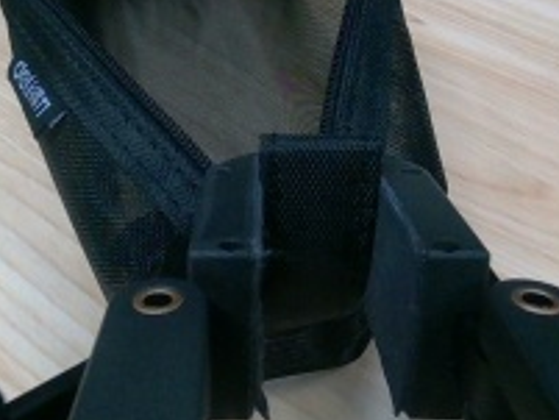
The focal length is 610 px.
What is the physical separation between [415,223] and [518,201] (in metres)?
0.129

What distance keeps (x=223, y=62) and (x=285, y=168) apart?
0.149 metres

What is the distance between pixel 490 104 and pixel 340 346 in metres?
0.127

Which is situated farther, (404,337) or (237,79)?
(237,79)

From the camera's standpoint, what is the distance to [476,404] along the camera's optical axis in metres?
0.079

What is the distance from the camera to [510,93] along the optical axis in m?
0.229

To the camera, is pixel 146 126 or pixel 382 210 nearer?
pixel 382 210

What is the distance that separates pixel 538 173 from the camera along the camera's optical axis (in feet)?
0.668

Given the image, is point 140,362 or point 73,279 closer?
point 140,362

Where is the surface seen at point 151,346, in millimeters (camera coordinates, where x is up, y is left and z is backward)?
(-14, 14, -64)

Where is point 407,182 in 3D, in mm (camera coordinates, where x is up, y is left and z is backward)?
(4, -19, -93)

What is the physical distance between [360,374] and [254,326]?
8.8cm

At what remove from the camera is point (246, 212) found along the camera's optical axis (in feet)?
0.271

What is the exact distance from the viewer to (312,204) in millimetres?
92

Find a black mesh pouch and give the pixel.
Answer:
(221,43)

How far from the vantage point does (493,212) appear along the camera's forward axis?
19.3 centimetres

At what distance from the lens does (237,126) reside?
20.9 centimetres

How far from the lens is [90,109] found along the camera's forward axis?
0.399 feet
